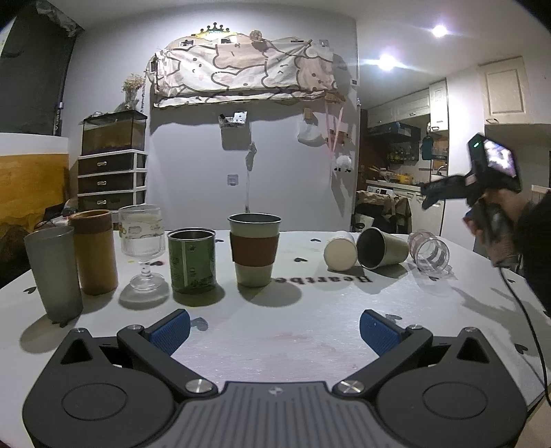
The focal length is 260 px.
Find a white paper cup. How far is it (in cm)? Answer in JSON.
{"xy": [253, 232], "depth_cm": 36.7}
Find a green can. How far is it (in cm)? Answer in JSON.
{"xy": [190, 246], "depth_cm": 34.4}
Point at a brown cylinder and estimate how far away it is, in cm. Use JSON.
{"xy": [94, 246], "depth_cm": 30.9}
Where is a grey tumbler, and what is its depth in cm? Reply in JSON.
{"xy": [54, 249], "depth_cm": 22.4}
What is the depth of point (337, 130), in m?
1.24
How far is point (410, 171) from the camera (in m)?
2.94
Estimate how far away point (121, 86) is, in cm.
102.7
